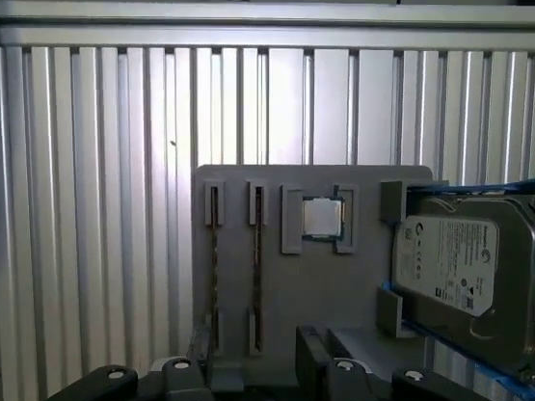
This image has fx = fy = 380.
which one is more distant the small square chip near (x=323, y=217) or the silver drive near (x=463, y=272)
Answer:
The small square chip
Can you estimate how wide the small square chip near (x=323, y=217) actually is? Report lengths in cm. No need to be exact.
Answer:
Roughly 3 centimetres
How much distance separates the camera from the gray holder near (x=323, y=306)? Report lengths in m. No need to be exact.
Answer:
Roughly 0.34 metres
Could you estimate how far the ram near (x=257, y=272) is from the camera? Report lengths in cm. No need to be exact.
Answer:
Roughly 33 centimetres
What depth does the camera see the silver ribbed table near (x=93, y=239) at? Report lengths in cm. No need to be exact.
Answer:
Roughly 33 centimetres
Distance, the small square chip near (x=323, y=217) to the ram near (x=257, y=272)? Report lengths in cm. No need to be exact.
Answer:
Roughly 7 centimetres
